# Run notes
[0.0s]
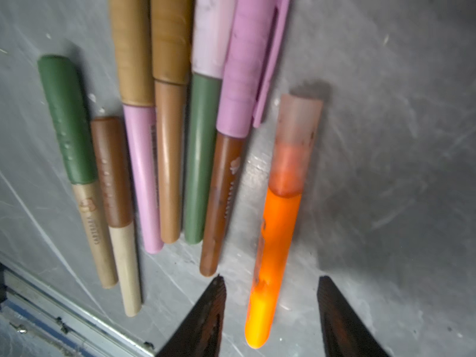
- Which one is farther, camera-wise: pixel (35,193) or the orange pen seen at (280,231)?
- pixel (35,193)
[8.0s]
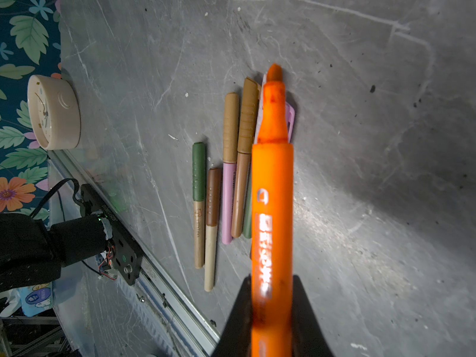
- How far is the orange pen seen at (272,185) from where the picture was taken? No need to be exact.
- about 0.07 m
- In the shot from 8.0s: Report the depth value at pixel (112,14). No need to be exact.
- about 0.29 m
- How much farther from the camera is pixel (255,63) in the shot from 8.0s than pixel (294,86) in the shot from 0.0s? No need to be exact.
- 0.09 m
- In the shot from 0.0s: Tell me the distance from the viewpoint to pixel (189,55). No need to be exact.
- about 0.08 m
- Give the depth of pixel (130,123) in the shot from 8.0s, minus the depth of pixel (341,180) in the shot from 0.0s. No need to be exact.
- 0.23 m
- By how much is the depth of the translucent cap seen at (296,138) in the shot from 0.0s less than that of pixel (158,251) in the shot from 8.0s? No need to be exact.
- 0.24 m
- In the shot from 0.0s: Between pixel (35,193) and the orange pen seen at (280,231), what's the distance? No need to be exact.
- about 0.17 m
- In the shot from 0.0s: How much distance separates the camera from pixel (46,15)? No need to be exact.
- about 0.11 m
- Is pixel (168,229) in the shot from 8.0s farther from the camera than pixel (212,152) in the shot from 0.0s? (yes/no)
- yes
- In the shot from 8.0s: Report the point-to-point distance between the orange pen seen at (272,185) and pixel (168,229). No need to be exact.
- about 0.25 m
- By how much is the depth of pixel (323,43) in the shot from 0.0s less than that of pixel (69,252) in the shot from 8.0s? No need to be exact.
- 0.27 m
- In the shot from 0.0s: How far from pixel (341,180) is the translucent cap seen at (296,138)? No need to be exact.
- about 0.03 m
